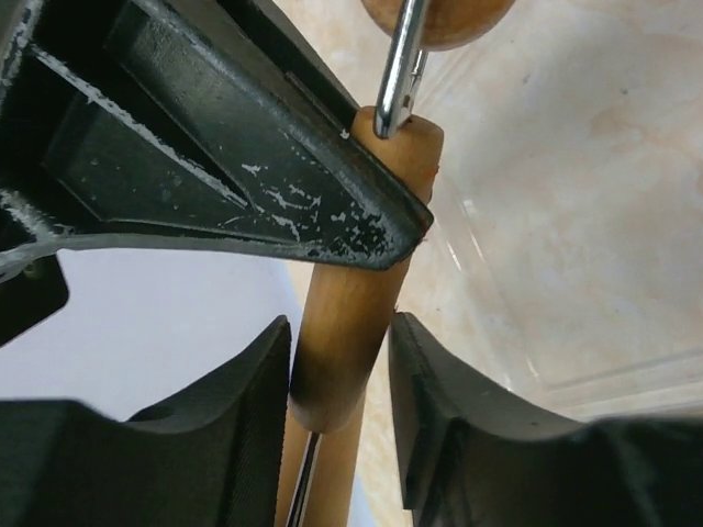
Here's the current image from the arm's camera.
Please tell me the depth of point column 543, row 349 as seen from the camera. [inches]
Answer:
about 12.0 inches
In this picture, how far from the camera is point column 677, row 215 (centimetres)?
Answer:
about 22.6 centimetres
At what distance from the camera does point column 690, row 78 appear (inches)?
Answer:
about 8.4 inches
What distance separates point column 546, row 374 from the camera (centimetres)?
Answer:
about 30.5 centimetres
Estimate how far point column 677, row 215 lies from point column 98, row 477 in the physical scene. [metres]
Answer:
about 0.261 metres
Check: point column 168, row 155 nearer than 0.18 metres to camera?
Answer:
yep
